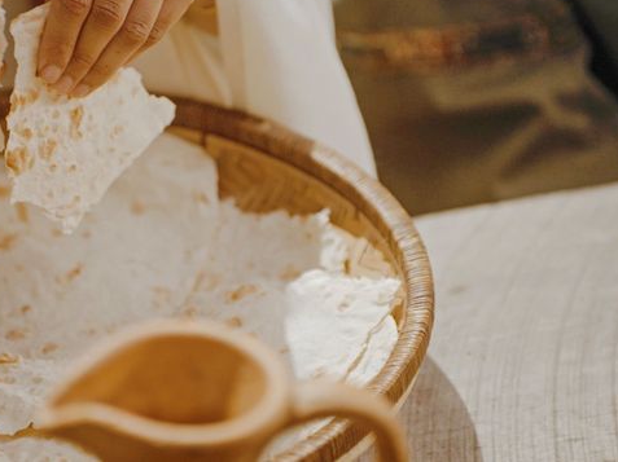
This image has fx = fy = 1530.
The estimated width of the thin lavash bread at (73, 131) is 93 millimetres.
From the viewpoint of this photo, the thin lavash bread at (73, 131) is 838 millimetres away.
